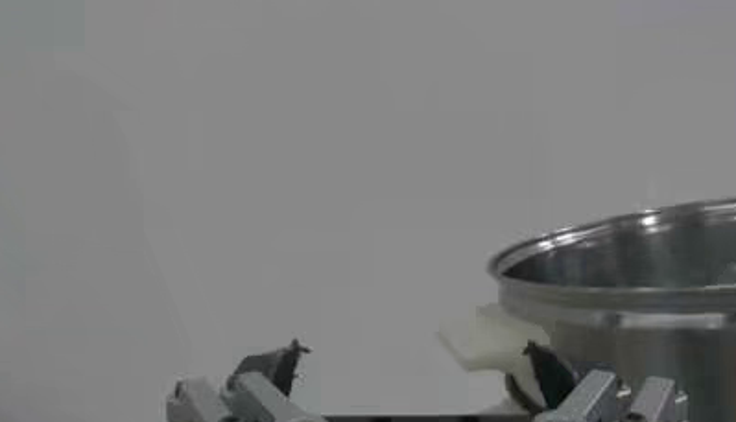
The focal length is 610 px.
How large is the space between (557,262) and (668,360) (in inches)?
8.05

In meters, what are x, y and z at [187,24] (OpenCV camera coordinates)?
(-0.186, -0.191, 0.629)

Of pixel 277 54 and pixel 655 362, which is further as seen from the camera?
pixel 277 54

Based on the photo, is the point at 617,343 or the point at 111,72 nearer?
the point at 617,343

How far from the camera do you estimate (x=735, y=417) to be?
8.77 inches

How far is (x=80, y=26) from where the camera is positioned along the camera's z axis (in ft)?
2.061

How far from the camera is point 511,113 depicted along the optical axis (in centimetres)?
63.6

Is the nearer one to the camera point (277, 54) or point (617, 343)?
point (617, 343)

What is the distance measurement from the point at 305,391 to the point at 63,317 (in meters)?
0.275

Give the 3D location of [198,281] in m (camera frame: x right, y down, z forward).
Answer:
(-0.183, 0.076, 0.660)

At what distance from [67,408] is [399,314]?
1.258 ft

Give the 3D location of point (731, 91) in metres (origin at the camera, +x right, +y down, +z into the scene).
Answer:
(0.385, -0.127, 0.629)

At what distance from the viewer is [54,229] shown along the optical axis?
0.654 meters

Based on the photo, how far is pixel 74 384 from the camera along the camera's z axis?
2.209 feet

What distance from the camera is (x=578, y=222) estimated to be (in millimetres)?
648

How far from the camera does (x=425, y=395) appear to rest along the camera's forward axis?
2.194ft

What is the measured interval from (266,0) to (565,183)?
36.6 cm

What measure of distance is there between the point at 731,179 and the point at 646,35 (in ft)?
0.590

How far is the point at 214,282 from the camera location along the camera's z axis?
66.0 cm

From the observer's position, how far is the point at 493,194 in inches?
25.45

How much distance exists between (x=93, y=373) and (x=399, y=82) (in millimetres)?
460
